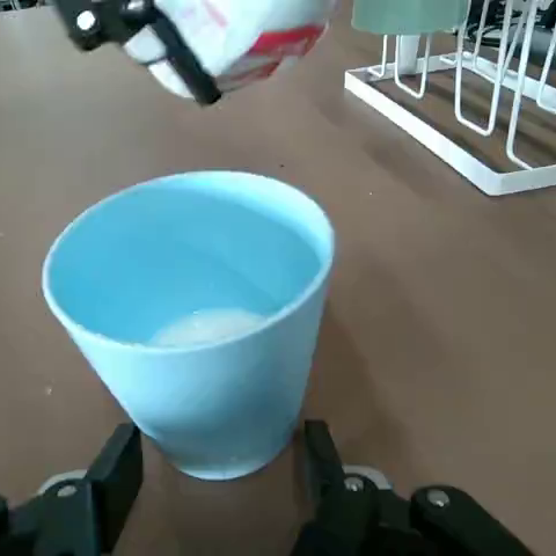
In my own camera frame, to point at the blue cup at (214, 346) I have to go up.
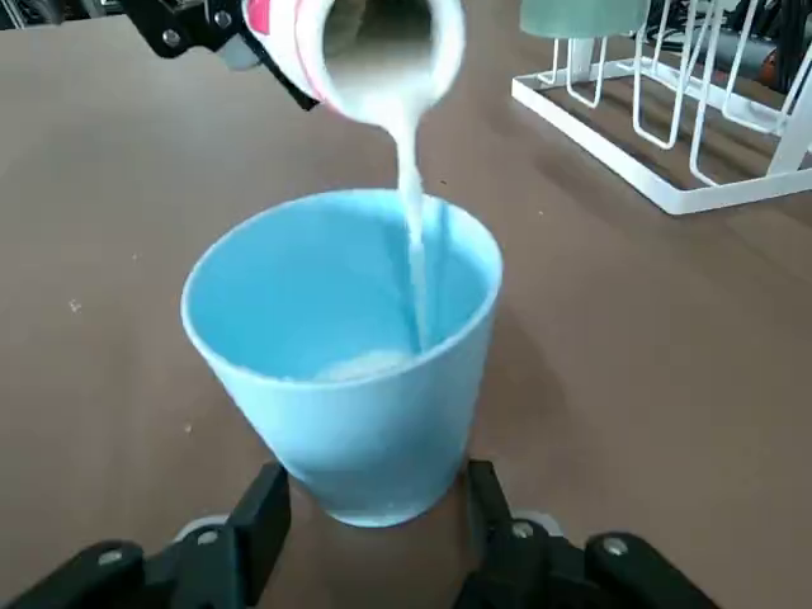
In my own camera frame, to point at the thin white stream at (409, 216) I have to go up.
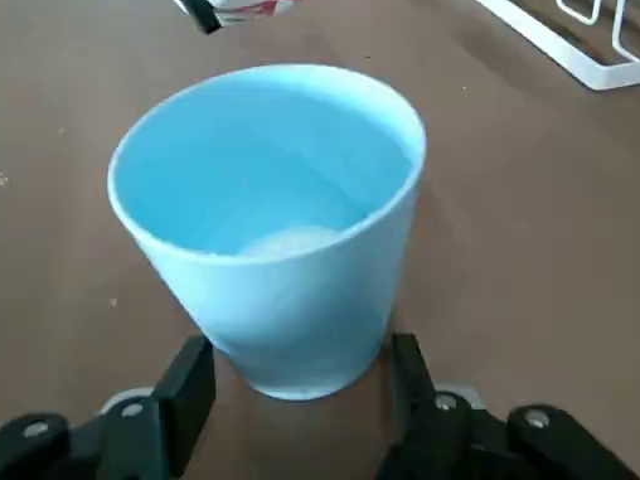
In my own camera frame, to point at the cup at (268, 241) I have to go up.
